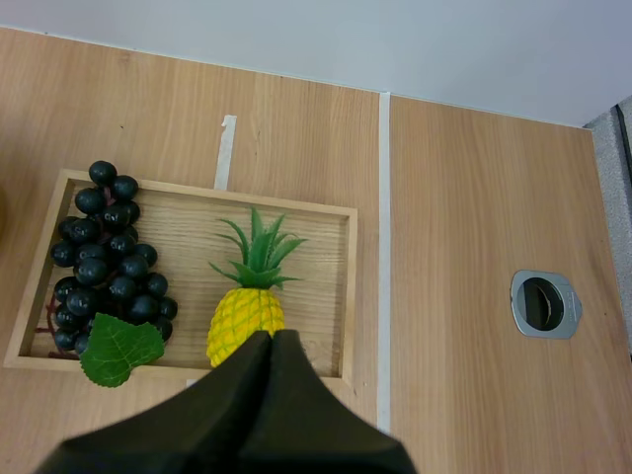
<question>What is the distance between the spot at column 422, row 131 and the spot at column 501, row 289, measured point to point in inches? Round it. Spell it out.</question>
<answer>Seven inches</answer>
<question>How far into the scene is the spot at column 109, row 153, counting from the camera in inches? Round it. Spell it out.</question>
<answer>Fourteen inches</answer>
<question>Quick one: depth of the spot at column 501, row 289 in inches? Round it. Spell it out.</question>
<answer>Fifteen inches</answer>
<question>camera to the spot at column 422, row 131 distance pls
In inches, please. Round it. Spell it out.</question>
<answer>Seventeen inches</answer>
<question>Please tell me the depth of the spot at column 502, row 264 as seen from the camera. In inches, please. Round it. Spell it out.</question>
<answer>Sixteen inches</answer>
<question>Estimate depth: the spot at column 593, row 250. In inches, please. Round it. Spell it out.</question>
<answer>Seventeen inches</answer>
